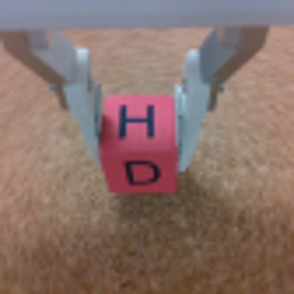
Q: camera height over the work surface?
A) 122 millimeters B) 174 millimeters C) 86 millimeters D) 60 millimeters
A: B) 174 millimeters
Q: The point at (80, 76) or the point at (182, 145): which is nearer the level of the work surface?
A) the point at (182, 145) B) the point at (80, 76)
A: A) the point at (182, 145)
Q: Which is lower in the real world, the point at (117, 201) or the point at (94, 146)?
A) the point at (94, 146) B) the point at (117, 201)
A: B) the point at (117, 201)
